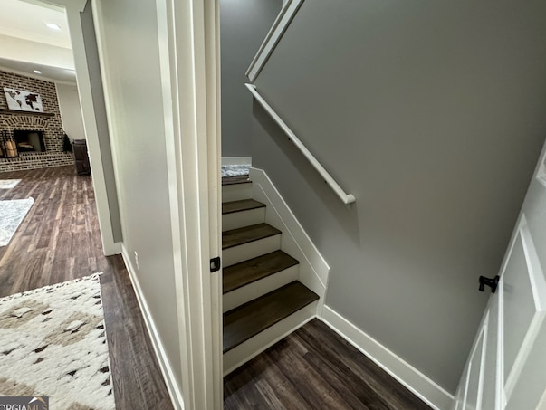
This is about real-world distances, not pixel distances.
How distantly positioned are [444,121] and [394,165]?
0.91ft

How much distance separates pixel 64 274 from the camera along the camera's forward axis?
2083mm

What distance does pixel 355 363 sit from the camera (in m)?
1.44

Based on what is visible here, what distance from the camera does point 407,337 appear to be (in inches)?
51.2

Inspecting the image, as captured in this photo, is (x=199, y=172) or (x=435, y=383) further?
(x=435, y=383)

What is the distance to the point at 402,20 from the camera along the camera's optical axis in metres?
1.10

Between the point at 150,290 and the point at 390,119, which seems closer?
the point at 390,119

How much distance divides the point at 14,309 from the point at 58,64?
5671 millimetres

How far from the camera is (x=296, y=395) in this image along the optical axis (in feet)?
4.10

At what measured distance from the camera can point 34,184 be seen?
16.1 feet

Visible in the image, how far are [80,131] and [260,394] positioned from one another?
927 cm

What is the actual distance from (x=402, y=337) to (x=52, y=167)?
30.4 feet

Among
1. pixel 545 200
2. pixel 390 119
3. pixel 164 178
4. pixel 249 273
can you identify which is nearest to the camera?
pixel 545 200

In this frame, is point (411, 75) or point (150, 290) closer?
point (411, 75)

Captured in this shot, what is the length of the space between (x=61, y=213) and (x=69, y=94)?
5.81m

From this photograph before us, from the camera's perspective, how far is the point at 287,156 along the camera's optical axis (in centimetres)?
183

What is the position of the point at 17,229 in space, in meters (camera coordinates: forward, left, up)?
(2.85, 3.07, -0.29)

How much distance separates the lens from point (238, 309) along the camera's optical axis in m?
1.60

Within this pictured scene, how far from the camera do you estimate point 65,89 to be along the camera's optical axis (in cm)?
695

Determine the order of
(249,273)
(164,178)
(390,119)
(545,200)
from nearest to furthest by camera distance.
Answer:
(545,200), (164,178), (390,119), (249,273)

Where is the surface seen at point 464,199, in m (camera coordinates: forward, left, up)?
(1.02, -0.83, 0.02)

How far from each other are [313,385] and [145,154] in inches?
57.5

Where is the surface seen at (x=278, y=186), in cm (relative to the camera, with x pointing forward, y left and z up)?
(196, -4, 15)
